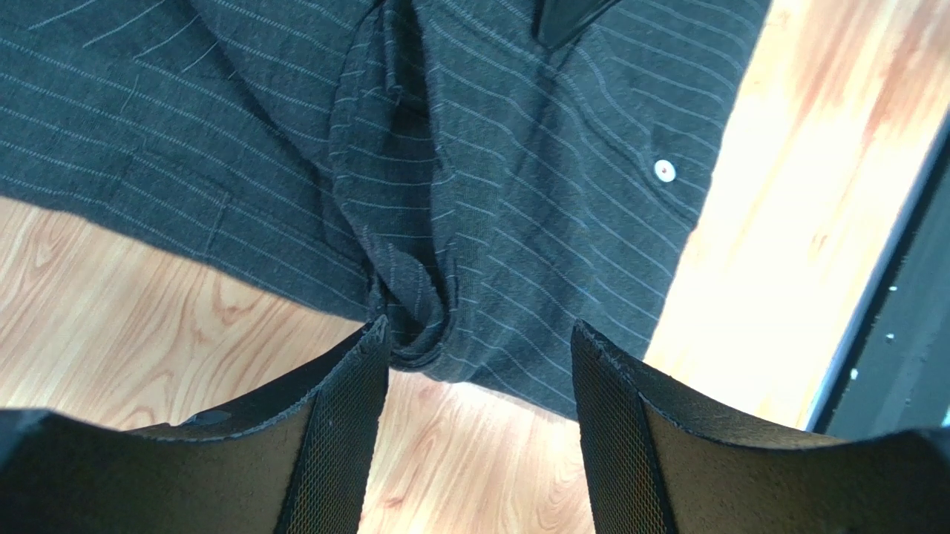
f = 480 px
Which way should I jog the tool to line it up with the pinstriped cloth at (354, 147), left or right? It's left for the pinstriped cloth.
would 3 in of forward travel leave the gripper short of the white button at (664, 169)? yes
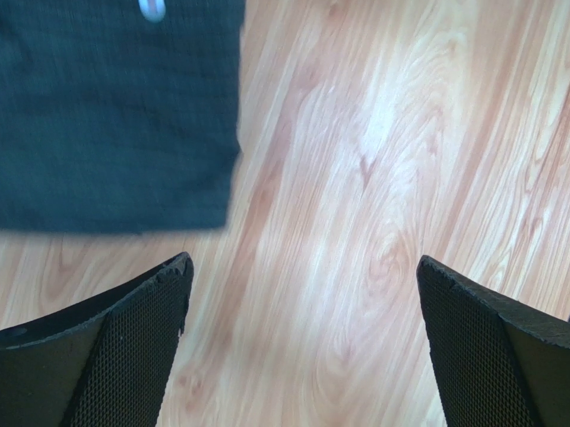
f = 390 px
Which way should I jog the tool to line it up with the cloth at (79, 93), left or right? It's left for the cloth.
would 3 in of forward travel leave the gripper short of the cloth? yes
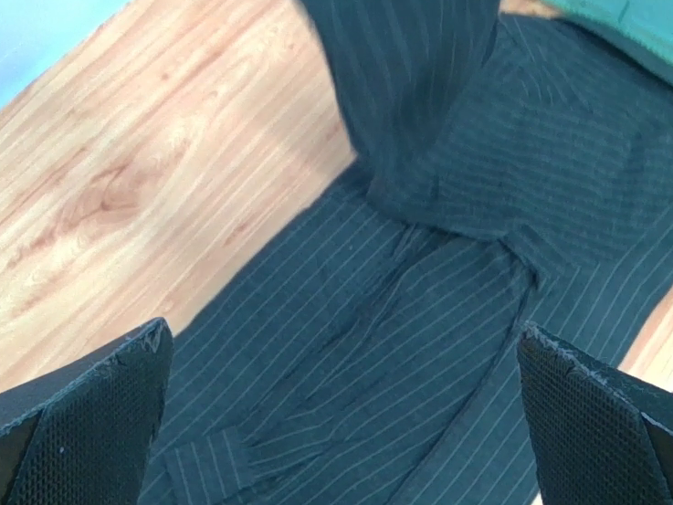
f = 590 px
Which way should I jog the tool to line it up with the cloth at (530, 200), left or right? It's right for the cloth.
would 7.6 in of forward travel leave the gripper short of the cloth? yes
